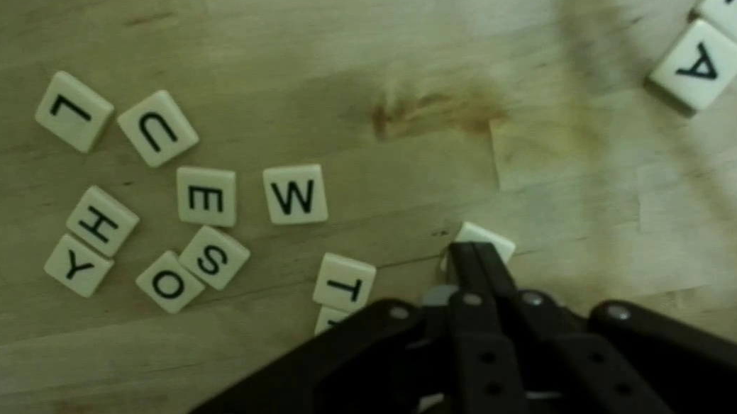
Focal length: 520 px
Point to any block. (x=490, y=236)
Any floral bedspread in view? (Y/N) N
